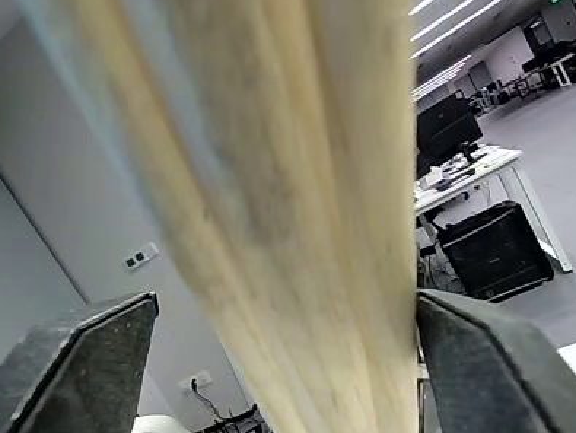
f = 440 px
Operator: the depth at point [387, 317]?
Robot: approximately 87 millimetres
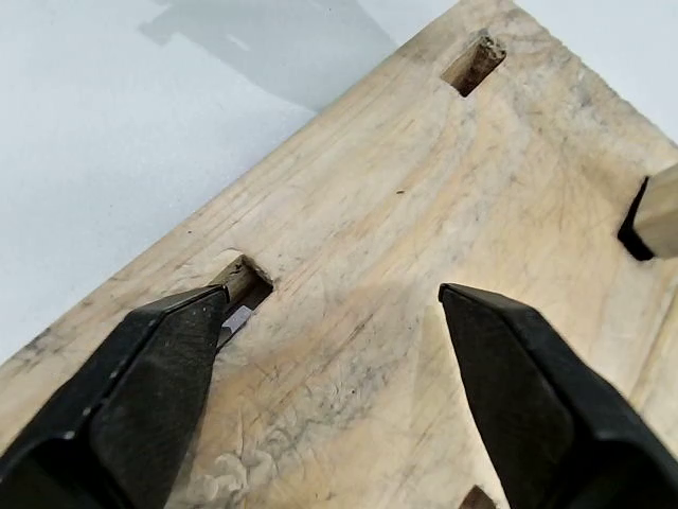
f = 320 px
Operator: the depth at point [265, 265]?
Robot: approximately 102 millimetres
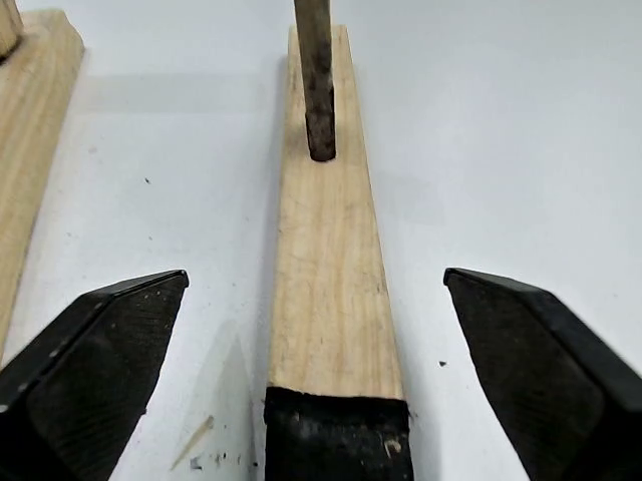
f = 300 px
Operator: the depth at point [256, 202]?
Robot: approximately 142 millimetres
